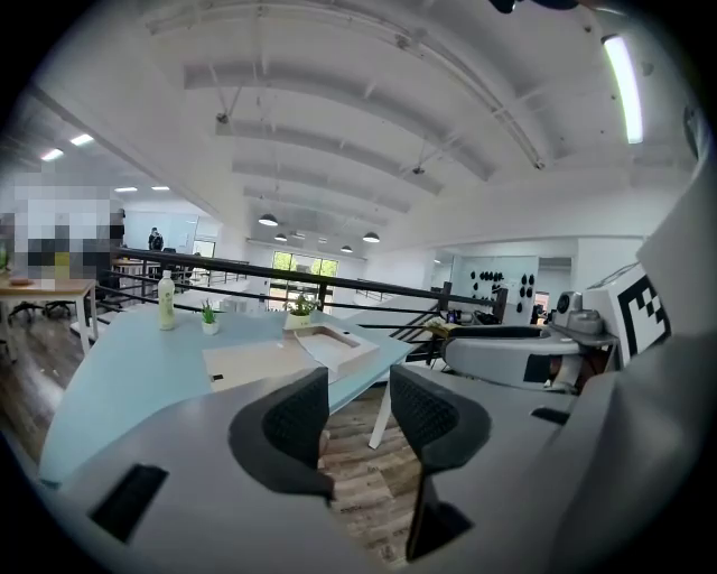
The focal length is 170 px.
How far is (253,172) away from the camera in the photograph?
11.859ft

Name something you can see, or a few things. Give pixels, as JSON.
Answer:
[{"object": "table", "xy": [112, 361]}]

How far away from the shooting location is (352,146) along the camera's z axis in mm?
2981

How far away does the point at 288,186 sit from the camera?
443.7 centimetres

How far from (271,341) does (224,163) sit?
5.190 meters

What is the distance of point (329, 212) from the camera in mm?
5510

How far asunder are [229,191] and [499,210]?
6.764 metres

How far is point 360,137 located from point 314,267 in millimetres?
4609

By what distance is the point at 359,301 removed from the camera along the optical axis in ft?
23.806

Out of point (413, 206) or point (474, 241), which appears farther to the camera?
point (413, 206)

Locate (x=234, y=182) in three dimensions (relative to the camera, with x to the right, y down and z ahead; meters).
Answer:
(-3.677, -3.118, 3.846)

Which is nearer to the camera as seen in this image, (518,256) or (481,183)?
(481,183)

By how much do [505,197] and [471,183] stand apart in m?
0.932

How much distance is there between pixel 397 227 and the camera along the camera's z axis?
18.839ft

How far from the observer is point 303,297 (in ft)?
2.570

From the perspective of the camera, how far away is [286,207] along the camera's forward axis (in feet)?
18.169

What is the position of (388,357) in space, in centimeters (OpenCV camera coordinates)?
(11.5, 28.4, 66.9)

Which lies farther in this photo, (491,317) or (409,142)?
(409,142)
